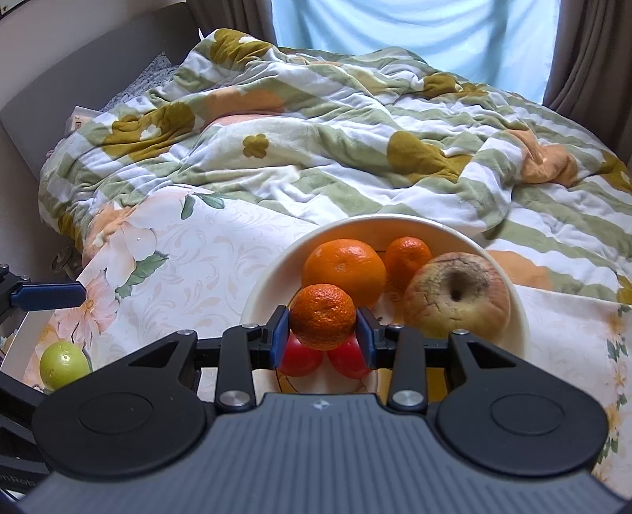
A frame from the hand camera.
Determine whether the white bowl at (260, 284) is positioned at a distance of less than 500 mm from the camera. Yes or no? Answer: Yes.
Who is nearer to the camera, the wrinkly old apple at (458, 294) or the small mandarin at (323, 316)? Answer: The small mandarin.
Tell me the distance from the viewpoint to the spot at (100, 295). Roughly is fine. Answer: 246 mm.
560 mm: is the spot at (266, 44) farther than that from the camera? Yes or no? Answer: Yes.
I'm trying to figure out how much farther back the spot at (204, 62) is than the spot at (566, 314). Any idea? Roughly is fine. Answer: 639 mm.
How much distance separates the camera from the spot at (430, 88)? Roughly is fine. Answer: 789 mm.
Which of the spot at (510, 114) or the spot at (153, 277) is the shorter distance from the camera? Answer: The spot at (153, 277).
